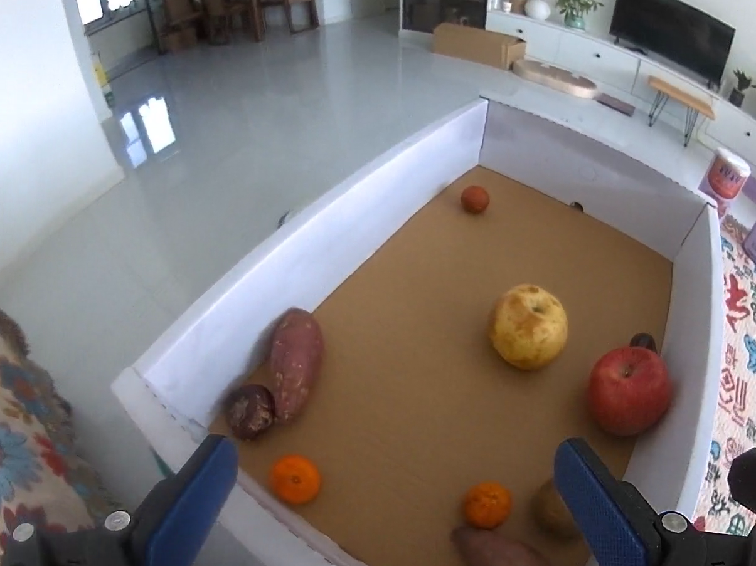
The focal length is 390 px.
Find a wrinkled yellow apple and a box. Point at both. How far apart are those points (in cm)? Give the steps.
Wrinkled yellow apple: at (529, 324), depth ≈ 25.9 cm
Box: at (487, 47), depth ≈ 207.9 cm
Offset in the image plane ≈ 198.7 cm
Depth offset = 207.9 − 25.9 = 182.0 cm
Distance = √(offset in the image plane² + depth offset²) = √(198.7² + 182.0²) = 269.5 cm
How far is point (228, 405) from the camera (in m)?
0.260
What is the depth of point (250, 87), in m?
2.058
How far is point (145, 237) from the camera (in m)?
1.220
